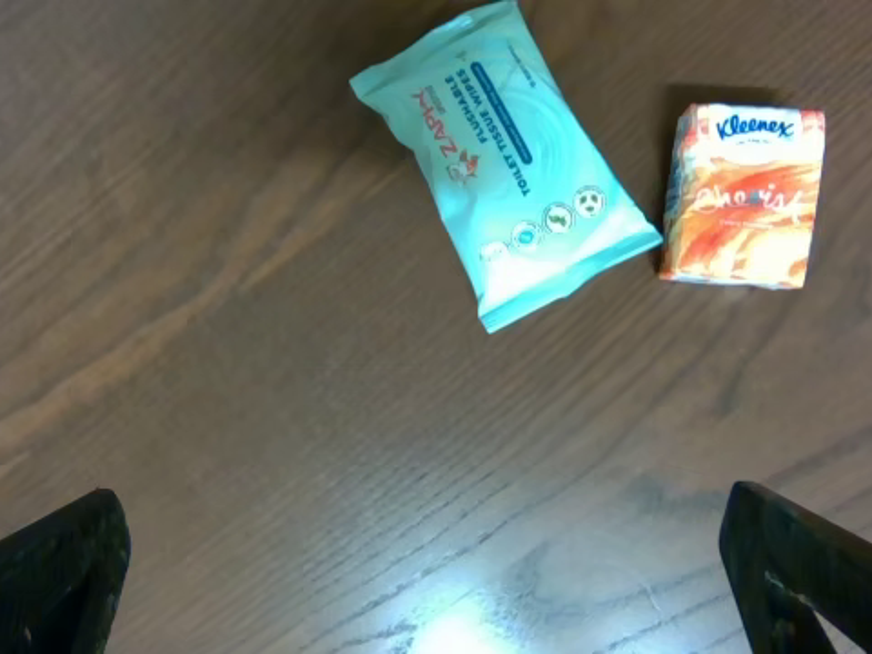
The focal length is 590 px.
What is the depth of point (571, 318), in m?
0.27
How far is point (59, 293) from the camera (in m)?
0.30
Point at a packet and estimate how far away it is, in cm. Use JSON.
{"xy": [749, 148], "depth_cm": 23.9}
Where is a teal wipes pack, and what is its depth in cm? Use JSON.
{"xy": [542, 218], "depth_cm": 25.1}
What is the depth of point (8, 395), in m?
0.30
